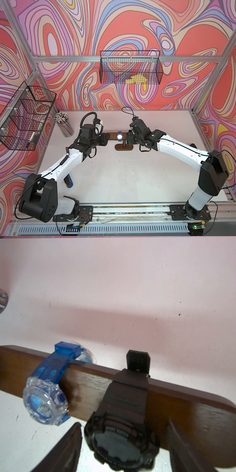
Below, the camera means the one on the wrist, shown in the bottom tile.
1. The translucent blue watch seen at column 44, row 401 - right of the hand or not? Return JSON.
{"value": false}
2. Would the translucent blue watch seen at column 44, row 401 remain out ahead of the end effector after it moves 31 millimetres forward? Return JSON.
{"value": false}
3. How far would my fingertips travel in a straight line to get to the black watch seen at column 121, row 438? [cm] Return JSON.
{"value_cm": 2.1}
